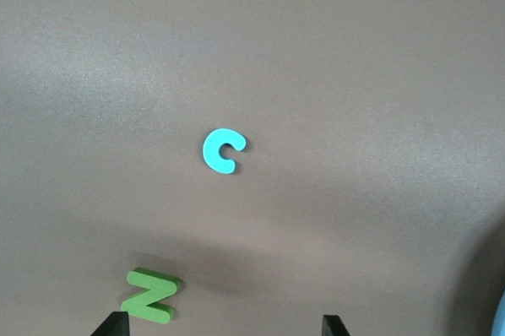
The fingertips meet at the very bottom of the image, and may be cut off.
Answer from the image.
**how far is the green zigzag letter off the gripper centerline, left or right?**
5.4 cm to the left

